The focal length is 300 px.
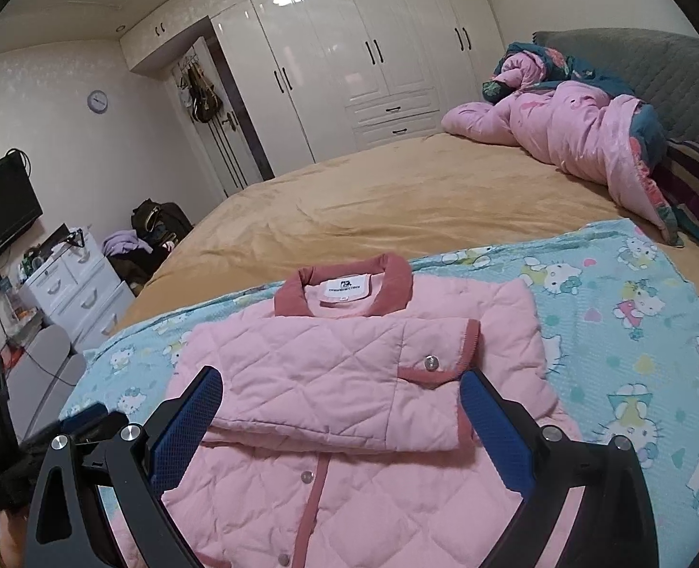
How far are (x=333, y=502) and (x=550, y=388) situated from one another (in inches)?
9.63

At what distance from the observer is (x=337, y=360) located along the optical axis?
1.022 ft

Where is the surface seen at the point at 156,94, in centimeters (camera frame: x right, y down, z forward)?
(-208.1, -208.4, 218.2)

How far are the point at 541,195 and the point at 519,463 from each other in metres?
0.770

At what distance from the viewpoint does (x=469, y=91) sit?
2.013m

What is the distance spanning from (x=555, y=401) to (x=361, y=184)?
37.83 inches

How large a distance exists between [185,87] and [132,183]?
127.4 centimetres

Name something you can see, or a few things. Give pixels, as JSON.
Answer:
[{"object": "blanket", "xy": [632, 339]}]

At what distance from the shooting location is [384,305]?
0.419 meters

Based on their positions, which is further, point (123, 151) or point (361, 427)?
point (123, 151)

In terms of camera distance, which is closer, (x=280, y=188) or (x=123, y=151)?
(x=280, y=188)

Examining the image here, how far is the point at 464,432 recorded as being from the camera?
0.715 ft

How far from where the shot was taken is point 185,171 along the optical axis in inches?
105.79

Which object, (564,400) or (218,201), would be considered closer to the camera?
(564,400)

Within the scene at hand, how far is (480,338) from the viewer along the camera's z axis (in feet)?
0.978

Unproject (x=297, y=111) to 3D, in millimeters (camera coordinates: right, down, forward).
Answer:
(-436, -1484, 2190)

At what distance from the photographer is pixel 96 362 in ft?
1.911

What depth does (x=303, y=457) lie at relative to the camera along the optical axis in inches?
10.88
